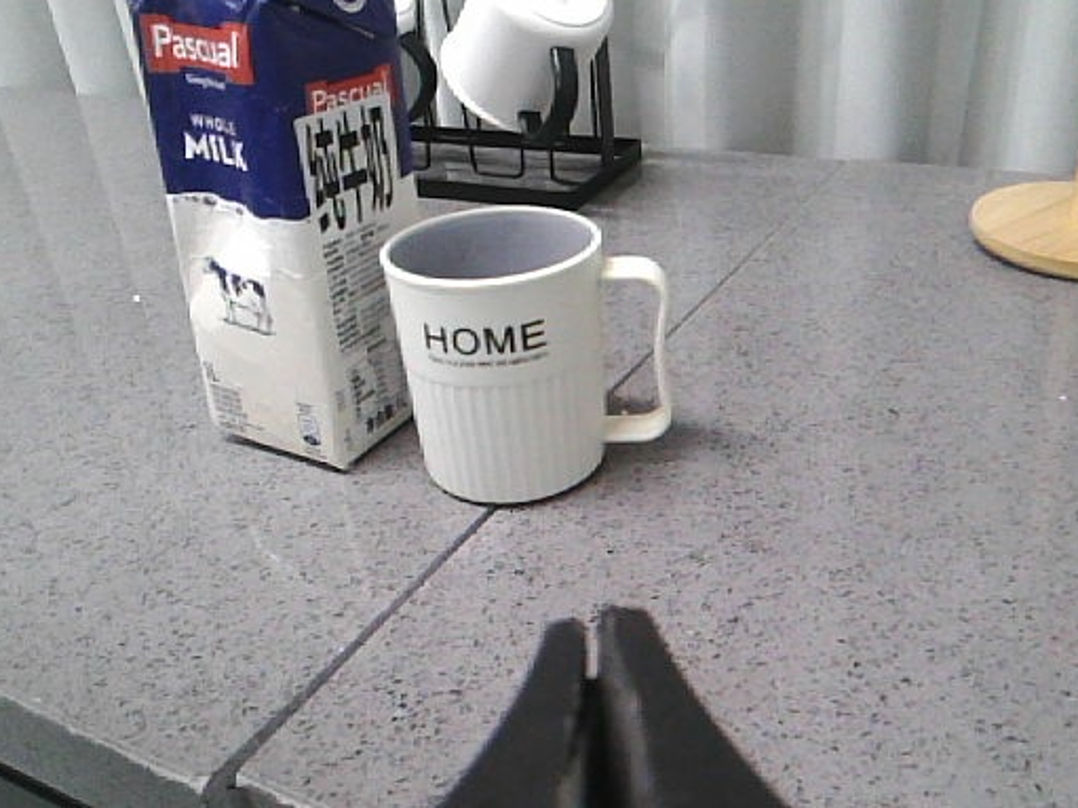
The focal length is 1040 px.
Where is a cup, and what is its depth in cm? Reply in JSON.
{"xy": [496, 287], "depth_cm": 35.6}
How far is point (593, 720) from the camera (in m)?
0.092
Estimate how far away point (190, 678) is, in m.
0.333
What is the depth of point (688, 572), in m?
0.364
